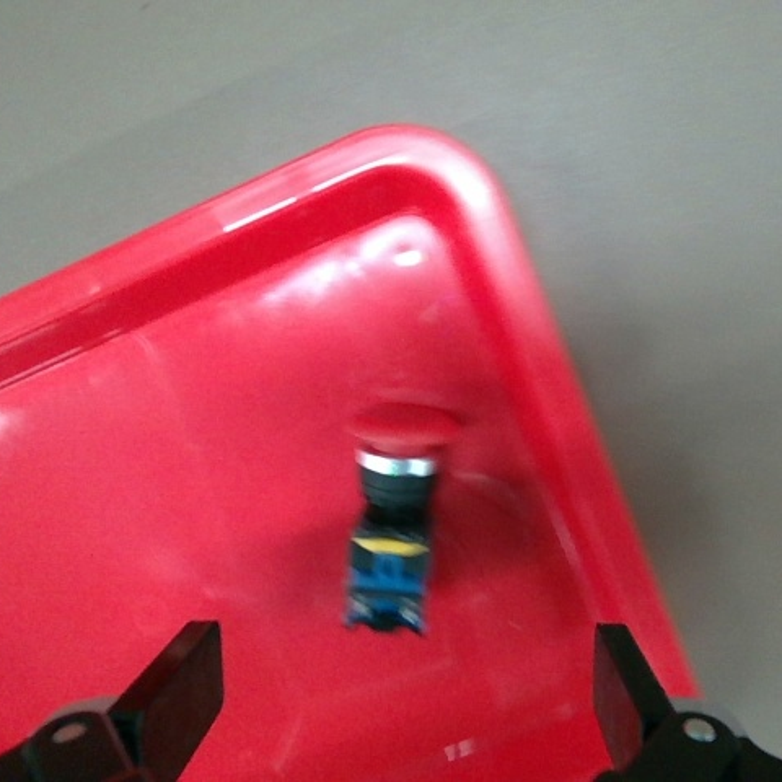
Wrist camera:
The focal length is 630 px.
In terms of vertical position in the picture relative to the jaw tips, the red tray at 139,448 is further up.
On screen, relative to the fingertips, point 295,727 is lower.
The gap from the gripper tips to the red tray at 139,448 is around 15.0 cm.
